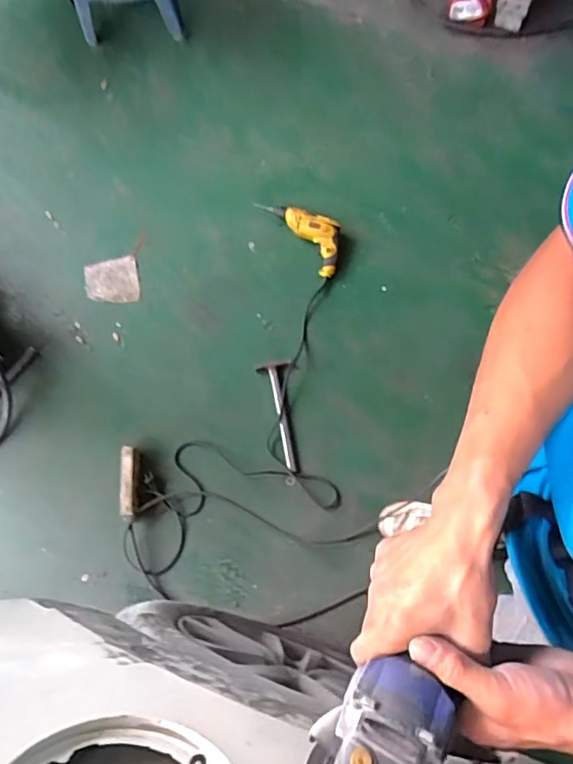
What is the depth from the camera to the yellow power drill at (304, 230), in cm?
162.4
